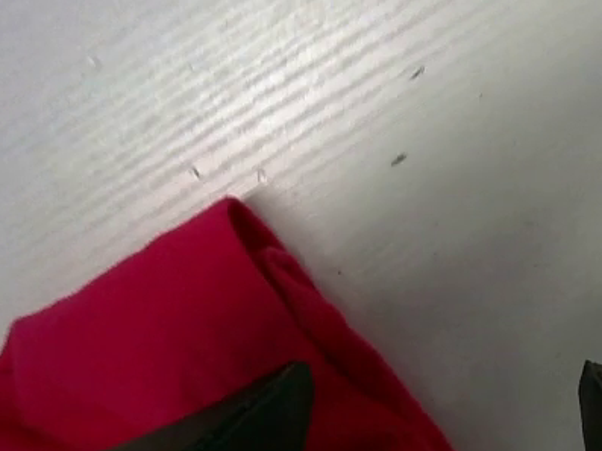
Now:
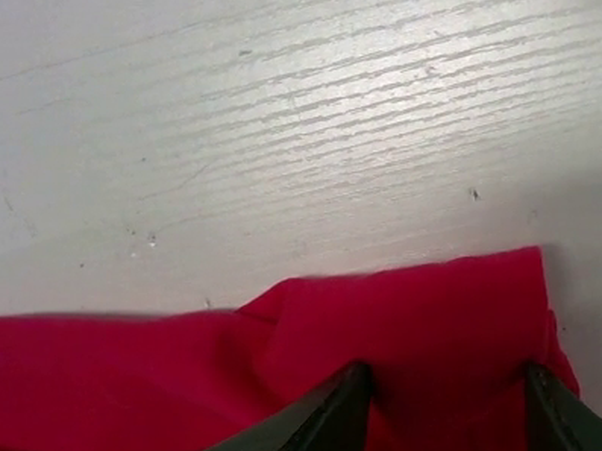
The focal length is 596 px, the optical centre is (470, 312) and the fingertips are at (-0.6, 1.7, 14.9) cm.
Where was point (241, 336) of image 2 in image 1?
[1, 393]
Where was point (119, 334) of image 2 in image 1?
out of view
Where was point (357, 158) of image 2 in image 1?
[63, 178]
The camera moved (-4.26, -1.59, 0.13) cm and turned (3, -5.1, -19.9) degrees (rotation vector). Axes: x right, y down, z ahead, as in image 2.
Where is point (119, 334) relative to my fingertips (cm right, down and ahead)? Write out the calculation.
Match in image 1: out of view, so can't triangulate
Estimated depth: about 16.5 cm
Right of the camera: about -9.9 cm
Down from the camera: about 0.6 cm
Offset = (right, down, depth) - fingertips = (-9.9, 0.6, 16.5) - (-0.6, 1.7, 14.9) = (-9.3, -1.1, 1.6) cm
Would the fingertips close on that exact spot? no
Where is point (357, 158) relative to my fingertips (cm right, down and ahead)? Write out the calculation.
Match in image 1: (63, 178)
Lens distortion: small
With the camera's turn undone = (63, 178) rotated by (-3, 5.1, 19.9) degrees = (200, 103)
Shift in x = 200 - 357 = -157 px
Pixels from centre = 200 - 470 = -270 px
Depth = (focal length * move right - pixels from centre * move ahead) / shift = (596 * (-4.26) - (-270) * 0.13) / (-157) = (-2538.96 - (-35.1)) / (-157) = -2503.86 / (-157) = 15.9 cm
Right of the camera = (x - centre x) * depth / focal length = (357 - 470) * 15.9 / 596 = -3.0 cm
Down from the camera = (y - centre y) * depth / focal length = (158 - 312) * 15.9 / 596 = -4.1 cm
Offset = (right, down, depth) - fingertips = (-3.0, -4.1, 15.9) - (-0.6, 1.7, 14.9) = (-2.4, -5.8, 1.0) cm
Would the fingertips close on that exact spot? no
